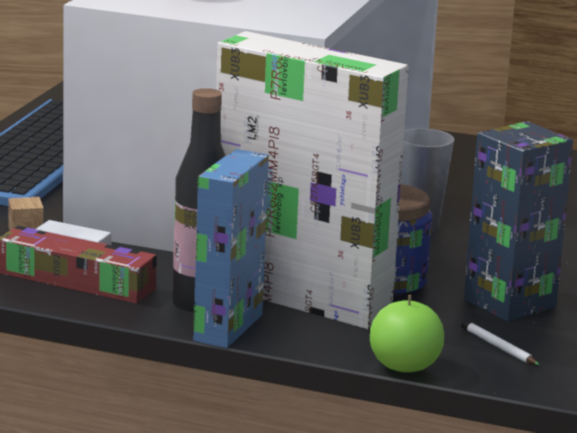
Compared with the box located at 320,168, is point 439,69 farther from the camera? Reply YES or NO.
YES

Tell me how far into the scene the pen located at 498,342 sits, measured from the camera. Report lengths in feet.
6.7 feet

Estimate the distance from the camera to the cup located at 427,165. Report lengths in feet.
7.5 feet

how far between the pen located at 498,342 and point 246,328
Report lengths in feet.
0.8 feet

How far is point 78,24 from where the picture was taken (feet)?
7.2 feet

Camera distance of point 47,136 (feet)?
8.3 feet

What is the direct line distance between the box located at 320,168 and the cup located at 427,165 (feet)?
0.9 feet

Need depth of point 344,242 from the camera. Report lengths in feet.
6.7 feet

